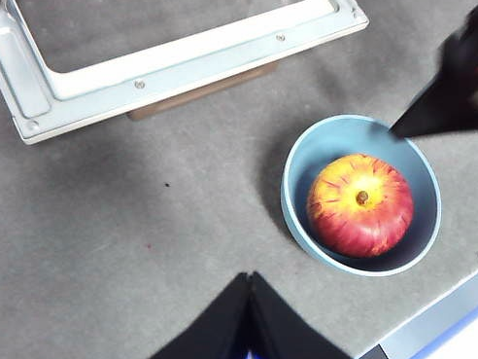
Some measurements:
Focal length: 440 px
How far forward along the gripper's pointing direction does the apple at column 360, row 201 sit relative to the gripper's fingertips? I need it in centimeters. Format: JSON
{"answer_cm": 17.6}

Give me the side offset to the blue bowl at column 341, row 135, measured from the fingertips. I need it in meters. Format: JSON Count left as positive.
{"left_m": -0.073}

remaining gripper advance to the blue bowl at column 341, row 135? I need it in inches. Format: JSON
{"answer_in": 8.9}

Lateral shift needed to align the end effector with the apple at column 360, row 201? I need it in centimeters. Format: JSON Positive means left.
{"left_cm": -8.0}

